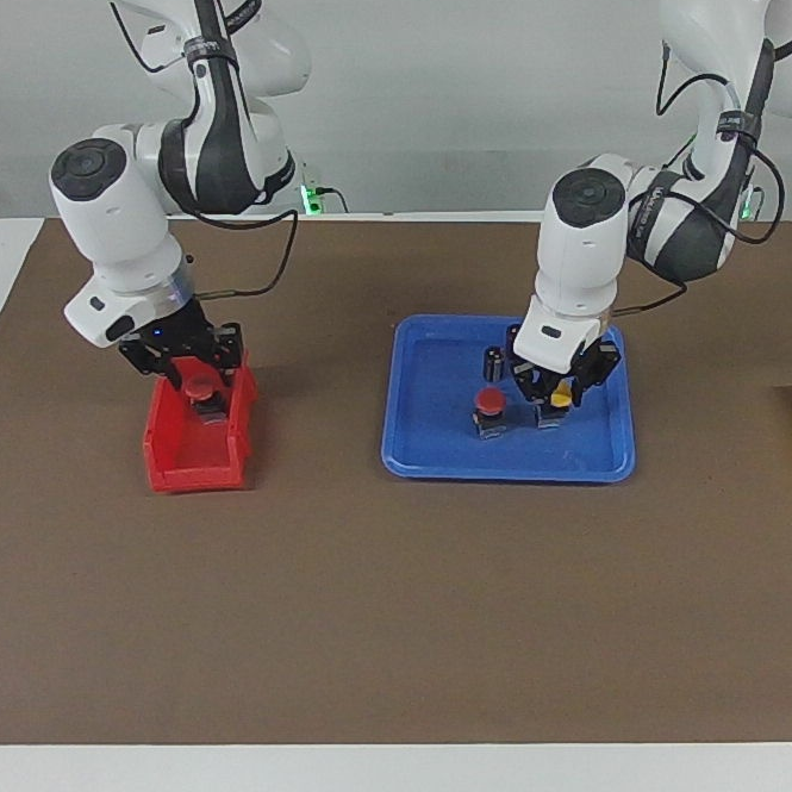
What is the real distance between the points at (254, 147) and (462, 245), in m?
0.479
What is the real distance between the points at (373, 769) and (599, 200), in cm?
62.8
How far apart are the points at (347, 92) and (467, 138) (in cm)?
31.6
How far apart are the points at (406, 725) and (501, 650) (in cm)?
13.2
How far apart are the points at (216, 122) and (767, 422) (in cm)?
79.4
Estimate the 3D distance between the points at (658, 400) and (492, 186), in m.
1.111
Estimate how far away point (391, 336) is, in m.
1.098
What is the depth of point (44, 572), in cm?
88.5
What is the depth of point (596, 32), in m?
1.636
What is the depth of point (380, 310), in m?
1.133
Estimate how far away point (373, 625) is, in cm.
85.7
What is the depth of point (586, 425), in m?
1.016
